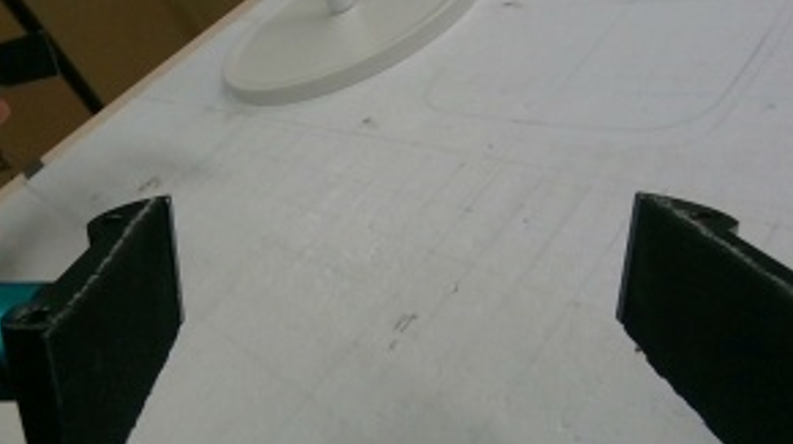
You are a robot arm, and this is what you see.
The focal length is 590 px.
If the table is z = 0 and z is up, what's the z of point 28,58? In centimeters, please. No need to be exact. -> 10 cm
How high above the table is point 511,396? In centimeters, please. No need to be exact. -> 0 cm
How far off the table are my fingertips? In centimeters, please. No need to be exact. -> 8 cm
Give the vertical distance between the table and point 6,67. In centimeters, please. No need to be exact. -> 11 cm
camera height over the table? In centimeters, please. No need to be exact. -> 15 cm
